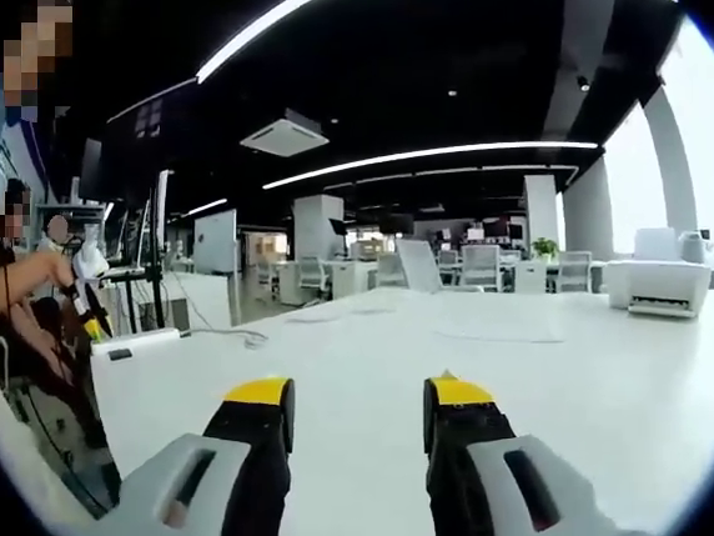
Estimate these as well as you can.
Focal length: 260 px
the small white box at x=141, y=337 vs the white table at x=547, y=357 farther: The small white box
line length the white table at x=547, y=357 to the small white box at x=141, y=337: 77.7 cm
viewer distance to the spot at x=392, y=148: 401.3 cm
